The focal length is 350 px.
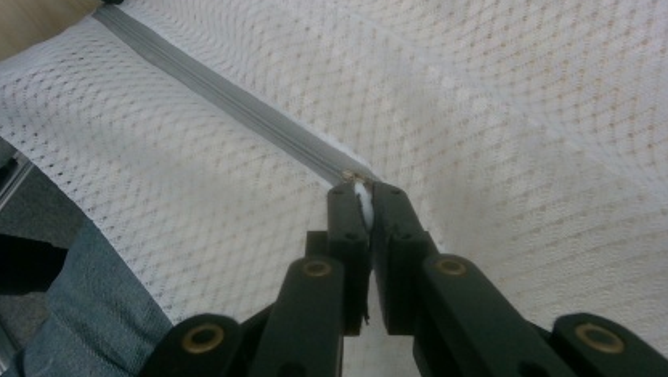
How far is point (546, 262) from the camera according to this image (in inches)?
4.75

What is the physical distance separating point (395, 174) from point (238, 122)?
0.274 ft

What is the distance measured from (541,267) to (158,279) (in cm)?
16.0

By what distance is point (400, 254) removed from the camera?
7.6cm

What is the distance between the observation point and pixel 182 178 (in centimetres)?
17.1

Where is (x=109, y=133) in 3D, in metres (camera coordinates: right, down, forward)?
(-0.112, -0.027, 0.173)

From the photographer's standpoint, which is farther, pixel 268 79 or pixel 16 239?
pixel 16 239

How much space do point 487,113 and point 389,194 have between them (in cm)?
7.4

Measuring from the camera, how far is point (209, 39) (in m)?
0.192

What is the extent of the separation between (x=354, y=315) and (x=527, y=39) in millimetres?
140

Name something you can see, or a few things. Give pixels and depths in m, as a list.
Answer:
- closed zipper [225, 95]: 0.181 m

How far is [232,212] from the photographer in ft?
0.546

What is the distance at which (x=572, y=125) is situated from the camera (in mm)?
140

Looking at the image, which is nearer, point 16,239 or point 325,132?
point 325,132

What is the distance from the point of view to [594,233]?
112 millimetres

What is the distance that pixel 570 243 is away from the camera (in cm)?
11.6

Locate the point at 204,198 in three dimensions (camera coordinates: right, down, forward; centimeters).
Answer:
(-6.3, 0.5, 16.9)

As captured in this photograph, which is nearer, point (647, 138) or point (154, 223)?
point (647, 138)
